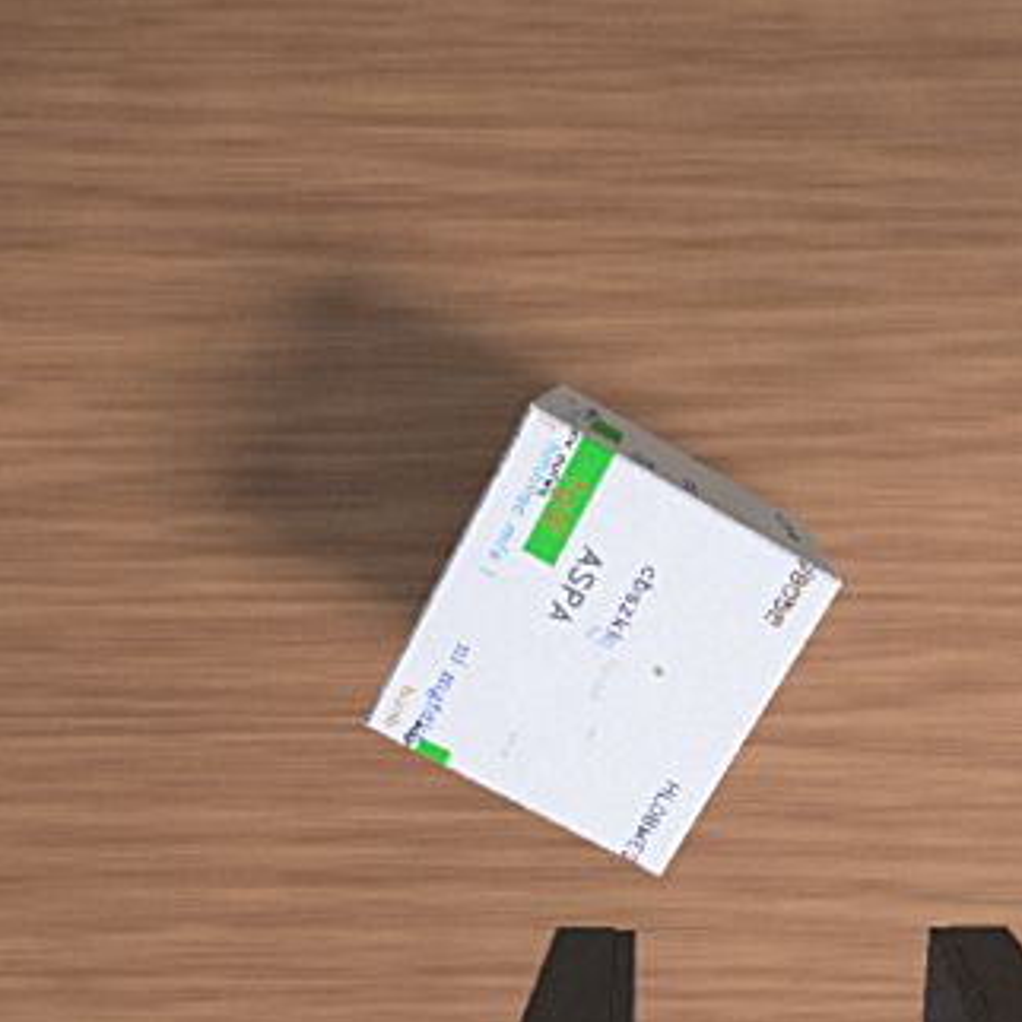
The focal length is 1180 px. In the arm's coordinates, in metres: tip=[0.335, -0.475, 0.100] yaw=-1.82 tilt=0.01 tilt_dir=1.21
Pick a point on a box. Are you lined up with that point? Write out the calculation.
Box: at (604, 630)
Spot straight below the gripper: (722, 638)
Error right in the picture ~ -0.020 m
Error up in the picture ~ 0.001 m
Picture right, in the arm's axes = (cos(yaw), sin(yaw)) = (cos(-1.82), sin(-1.82)) = (-0.247, -0.969)
Picture up, in the arm's axes = (-sin(yaw), cos(yaw)) = (0.969, -0.247)
Move = error right * picture right + error up * picture up = -0.020 * (-0.247, -0.969) + 0.001 * (0.969, -0.247) = (0.006, 0.019) m
New position = tip + move = (0.335, -0.475) + (0.006, 0.019) = (0.341, -0.456) m
Distance to move = sqrt(0.006**2 + 0.019**2) = 0.01992 m
Lined up (within 0.02 m)? 0.01992 < 0.02, so yes
